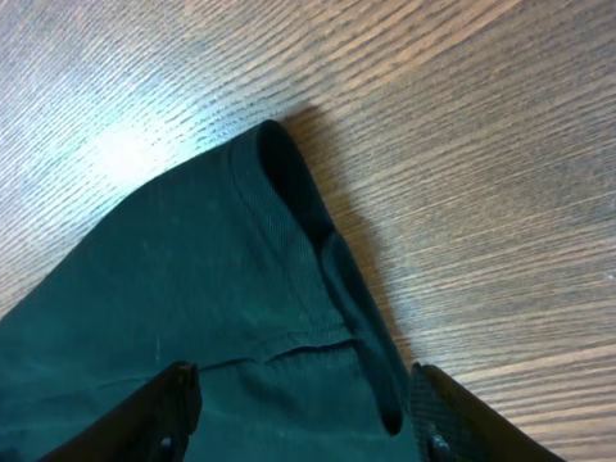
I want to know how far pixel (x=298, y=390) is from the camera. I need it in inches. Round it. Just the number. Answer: 8
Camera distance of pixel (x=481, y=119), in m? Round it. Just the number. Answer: 0.14
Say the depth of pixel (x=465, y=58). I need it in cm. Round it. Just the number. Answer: 13
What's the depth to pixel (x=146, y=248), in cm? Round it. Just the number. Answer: 20
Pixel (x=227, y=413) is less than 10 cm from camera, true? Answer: No
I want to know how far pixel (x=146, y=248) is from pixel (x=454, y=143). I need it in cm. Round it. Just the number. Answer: 14
